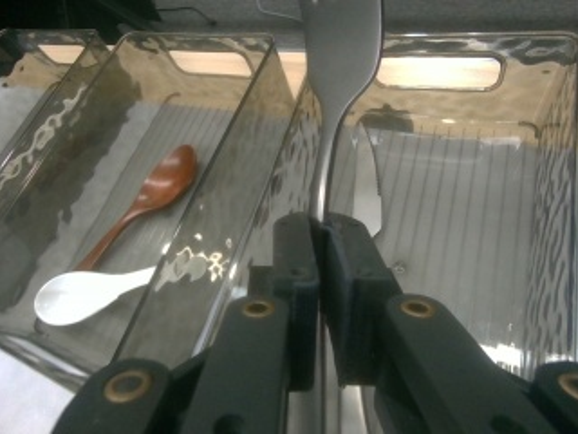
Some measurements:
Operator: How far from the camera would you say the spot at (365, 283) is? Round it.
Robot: Roughly 7 cm from the viewpoint.
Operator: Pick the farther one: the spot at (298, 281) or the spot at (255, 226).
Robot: That would be the spot at (255, 226).
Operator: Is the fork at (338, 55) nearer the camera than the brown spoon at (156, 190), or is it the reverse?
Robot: The fork is in front.
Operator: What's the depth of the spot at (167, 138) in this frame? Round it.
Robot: 37 cm or so.
